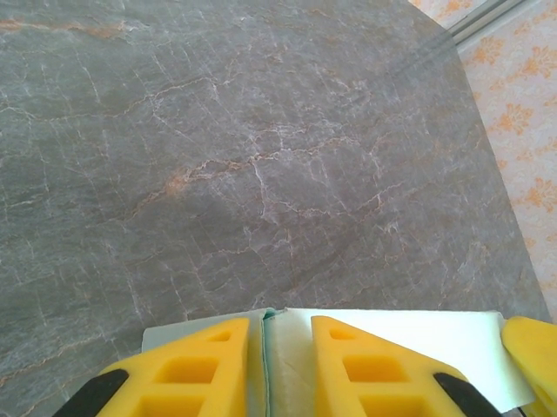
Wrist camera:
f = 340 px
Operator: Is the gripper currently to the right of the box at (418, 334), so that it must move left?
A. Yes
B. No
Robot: B. No
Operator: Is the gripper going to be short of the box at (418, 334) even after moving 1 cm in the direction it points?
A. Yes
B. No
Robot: A. Yes
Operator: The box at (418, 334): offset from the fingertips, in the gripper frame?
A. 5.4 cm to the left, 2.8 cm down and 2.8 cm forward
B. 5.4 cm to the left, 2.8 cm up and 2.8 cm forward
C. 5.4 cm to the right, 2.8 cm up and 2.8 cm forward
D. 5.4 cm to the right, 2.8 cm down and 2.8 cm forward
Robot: D. 5.4 cm to the right, 2.8 cm down and 2.8 cm forward
